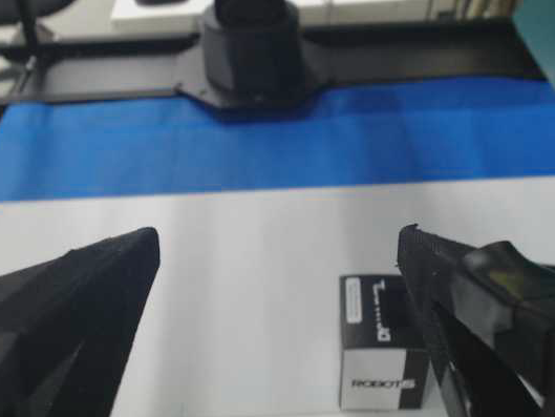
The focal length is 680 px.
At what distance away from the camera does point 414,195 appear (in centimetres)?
55.1

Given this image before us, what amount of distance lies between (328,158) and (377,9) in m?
0.553

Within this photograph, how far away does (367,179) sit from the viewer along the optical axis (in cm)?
70.6

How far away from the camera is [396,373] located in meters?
0.373

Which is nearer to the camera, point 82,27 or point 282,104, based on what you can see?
point 282,104

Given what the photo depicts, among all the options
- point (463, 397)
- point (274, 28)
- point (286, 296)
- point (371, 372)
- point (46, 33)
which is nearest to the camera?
point (463, 397)

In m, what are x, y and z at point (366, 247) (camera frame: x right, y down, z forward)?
(0.066, 0.029, 0.506)

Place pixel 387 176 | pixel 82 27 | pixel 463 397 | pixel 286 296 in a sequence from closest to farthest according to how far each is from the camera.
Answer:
pixel 463 397, pixel 286 296, pixel 387 176, pixel 82 27

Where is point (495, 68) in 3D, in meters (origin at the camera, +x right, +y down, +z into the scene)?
(0.283, -0.181, 0.893)

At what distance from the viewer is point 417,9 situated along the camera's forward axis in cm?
120.0

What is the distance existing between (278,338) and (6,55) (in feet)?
2.463

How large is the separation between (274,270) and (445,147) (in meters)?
0.337

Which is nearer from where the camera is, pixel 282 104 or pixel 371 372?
pixel 371 372

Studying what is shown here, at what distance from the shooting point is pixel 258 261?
49.9 centimetres

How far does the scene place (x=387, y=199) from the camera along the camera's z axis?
0.550 metres

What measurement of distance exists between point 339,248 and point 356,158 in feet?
0.814

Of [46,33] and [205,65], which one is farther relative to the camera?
[46,33]

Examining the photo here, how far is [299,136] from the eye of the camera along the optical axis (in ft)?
2.545

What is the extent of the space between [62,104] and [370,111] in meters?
0.379

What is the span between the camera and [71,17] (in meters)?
2.572

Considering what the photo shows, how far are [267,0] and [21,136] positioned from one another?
0.328 metres

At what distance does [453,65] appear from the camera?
905mm

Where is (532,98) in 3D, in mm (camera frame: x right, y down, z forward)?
(307, -133, 829)
